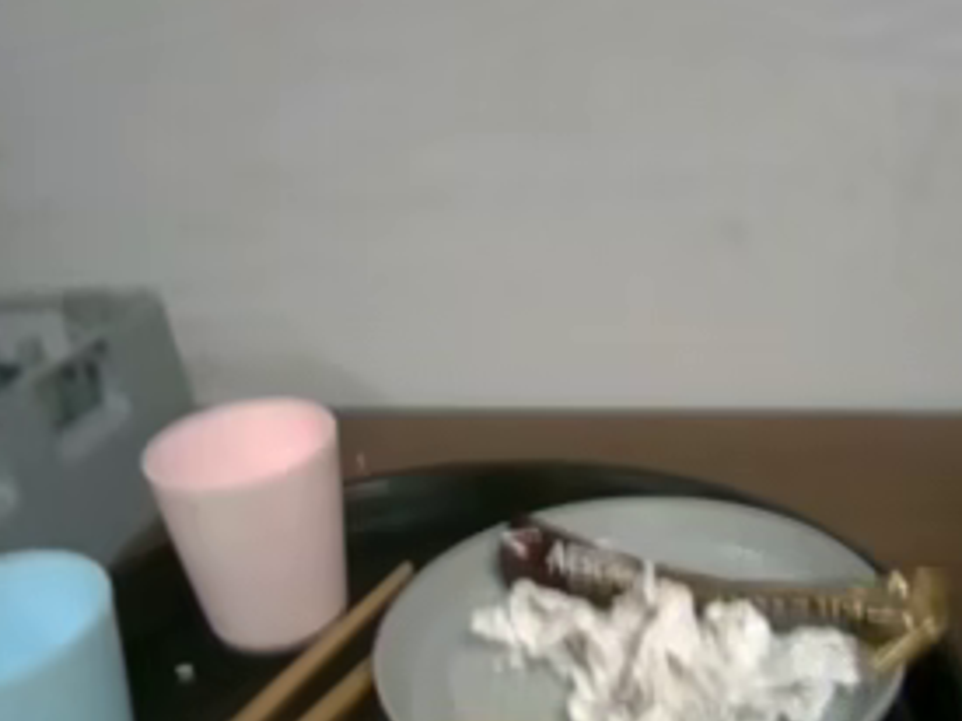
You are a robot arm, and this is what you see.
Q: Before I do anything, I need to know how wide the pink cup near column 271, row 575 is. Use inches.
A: 2.6 in
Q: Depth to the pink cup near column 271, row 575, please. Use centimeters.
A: 44.2 cm
